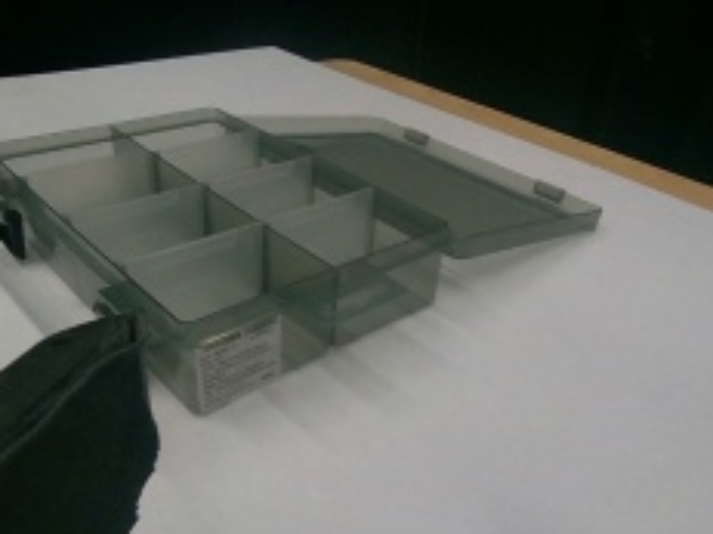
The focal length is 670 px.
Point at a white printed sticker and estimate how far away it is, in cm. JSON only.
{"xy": [236, 356], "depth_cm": 23.8}
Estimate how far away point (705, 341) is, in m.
0.31
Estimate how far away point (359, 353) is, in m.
0.28
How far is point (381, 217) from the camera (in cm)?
32.6
